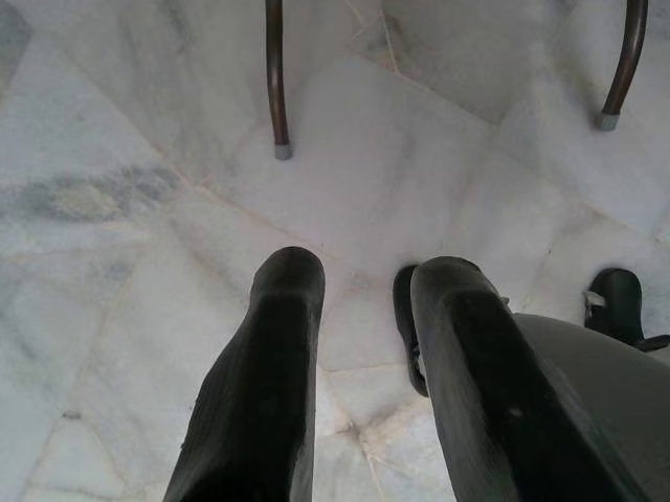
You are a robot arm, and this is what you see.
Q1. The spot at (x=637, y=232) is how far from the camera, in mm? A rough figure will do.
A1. 612 mm

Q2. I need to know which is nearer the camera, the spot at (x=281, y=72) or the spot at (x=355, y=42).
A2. the spot at (x=281, y=72)

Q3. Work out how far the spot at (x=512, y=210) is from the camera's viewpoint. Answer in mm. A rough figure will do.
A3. 622 mm

